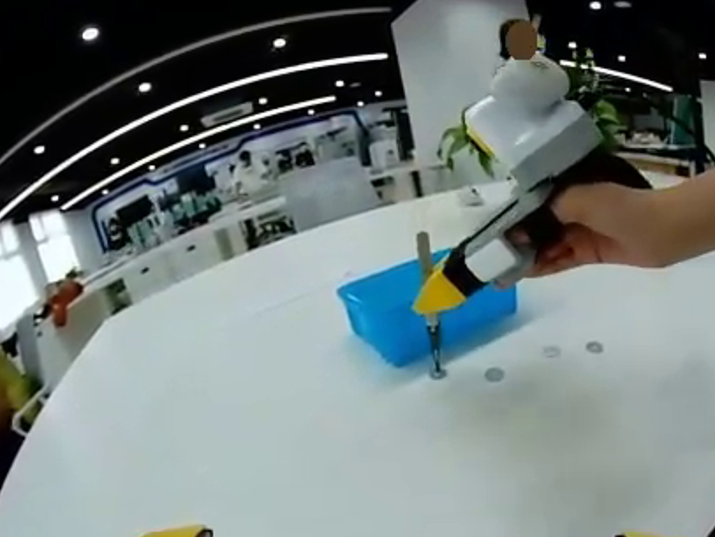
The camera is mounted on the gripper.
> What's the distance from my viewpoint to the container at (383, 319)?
31.9 centimetres.
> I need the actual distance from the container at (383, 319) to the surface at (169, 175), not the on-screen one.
560.5 centimetres.
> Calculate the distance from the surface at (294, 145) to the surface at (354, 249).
477.1 centimetres.
